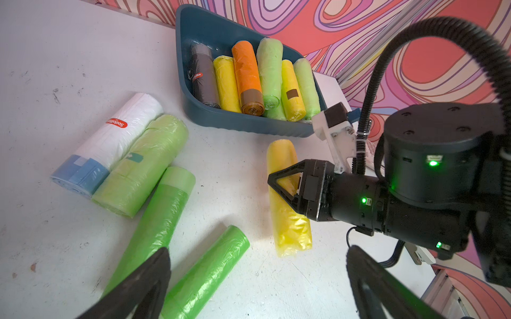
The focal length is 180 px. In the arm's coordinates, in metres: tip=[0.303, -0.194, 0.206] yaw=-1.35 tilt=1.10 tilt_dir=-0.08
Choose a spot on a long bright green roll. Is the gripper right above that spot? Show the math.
Long bright green roll: at (187, 298)
Going straight down, the gripper lands at: (184, 266)
Error right in the image ≈ 0.003 m
Error up in the image ≈ -0.029 m
Image right, in the arm's axes = (cos(yaw), sin(yaw)) = (cos(-1.35), sin(-1.35)) = (0.219, -0.976)
Image up, in the arm's axes = (-sin(yaw), cos(yaw)) = (0.976, 0.219)
Move = error right × image right + error up × image up = 0.003 × (0.219, -0.976) + (-0.029) × (0.976, 0.219) = (-0.028, -0.009) m
Goal = tip + move = (0.303, -0.194) + (-0.028, -0.009) = (0.275, -0.203) m
Length of the move = √((-0.028)² + (-0.009)²) = 0.029 m
Lined up (within 0.02 m)? 0.029 ≥ 0.02, so no
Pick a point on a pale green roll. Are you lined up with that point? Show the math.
Pale green roll: at (270, 47)
Going straight down, the gripper lands at: (184, 266)
Error right in the image ≈ 0.083 m
Error up in the image ≈ 0.391 m
Image right, in the arm's axes = (cos(yaw), sin(yaw)) = (cos(-1.35), sin(-1.35)) = (0.219, -0.976)
Image up, in the arm's axes = (-sin(yaw), cos(yaw)) = (0.976, 0.219)
Move = error right × image right + error up × image up = 0.083 × (0.219, -0.976) + 0.391 × (0.976, 0.219) = (0.400, 0.005) m
Goal = tip + move = (0.303, -0.194) + (0.400, 0.005) = (0.703, -0.189) m
Length of the move = √(0.400² + 0.005²) = 0.400 m
Lined up (within 0.02 m)? 0.400 ≥ 0.02, so no
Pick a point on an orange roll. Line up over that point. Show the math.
Orange roll: at (245, 62)
Going straight down, the gripper lands at: (184, 266)
Error right in the image ≈ 0.035 m
Error up in the image ≈ 0.330 m
Image right, in the arm's axes = (cos(yaw), sin(yaw)) = (cos(-1.35), sin(-1.35)) = (0.219, -0.976)
Image up, in the arm's axes = (-sin(yaw), cos(yaw)) = (0.976, 0.219)
Move = error right × image right + error up × image up = 0.035 × (0.219, -0.976) + 0.330 × (0.976, 0.219) = (0.330, 0.038) m
Goal = tip + move = (0.303, -0.194) + (0.330, 0.038) = (0.633, -0.156) m
Length of the move = √(0.330² + 0.038²) = 0.332 m
Already lined up (within 0.02 m)? 0.332 ≥ 0.02, so no
